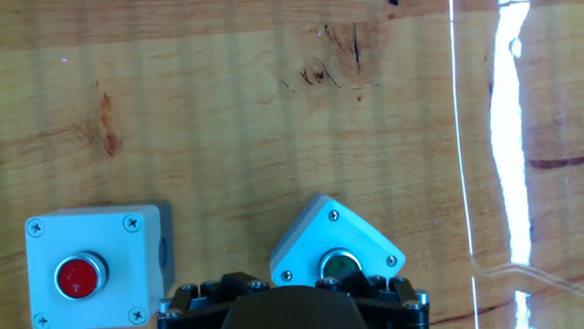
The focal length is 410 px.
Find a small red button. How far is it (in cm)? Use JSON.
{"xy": [78, 273], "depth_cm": 25.4}
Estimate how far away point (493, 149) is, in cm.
37.1
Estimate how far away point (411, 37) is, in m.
0.362
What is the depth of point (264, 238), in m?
0.359
